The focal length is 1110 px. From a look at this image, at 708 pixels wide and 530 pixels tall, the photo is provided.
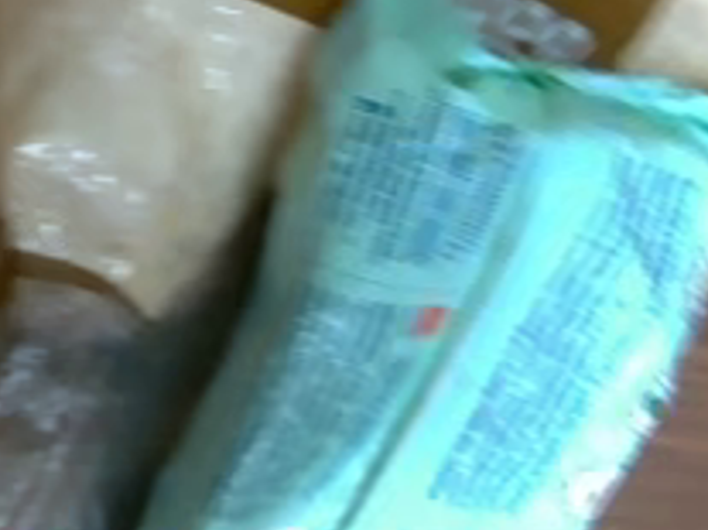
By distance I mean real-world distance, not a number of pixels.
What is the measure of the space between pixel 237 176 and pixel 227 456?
0.04m

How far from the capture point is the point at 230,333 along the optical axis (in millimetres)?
167

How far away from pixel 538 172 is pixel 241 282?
4.5 centimetres

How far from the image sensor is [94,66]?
0.502 ft

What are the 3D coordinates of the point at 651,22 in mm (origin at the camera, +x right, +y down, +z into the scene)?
(43, -36, 171)

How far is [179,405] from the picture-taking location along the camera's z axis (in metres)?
0.17

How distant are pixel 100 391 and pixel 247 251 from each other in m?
0.03

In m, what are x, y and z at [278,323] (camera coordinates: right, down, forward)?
(-0.011, 0.008, 0.160)

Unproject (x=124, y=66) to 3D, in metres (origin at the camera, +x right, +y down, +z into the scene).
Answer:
(-0.032, -0.028, 0.153)

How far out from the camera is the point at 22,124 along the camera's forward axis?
0.514 ft

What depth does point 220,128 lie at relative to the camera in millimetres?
158

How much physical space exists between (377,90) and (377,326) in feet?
0.11

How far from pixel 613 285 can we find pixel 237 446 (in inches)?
2.31

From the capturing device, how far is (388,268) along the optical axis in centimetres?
15.7

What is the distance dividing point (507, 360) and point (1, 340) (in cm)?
7.5

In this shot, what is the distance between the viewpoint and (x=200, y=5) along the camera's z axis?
0.503ft

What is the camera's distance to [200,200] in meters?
0.16

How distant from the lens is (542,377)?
16.8 cm
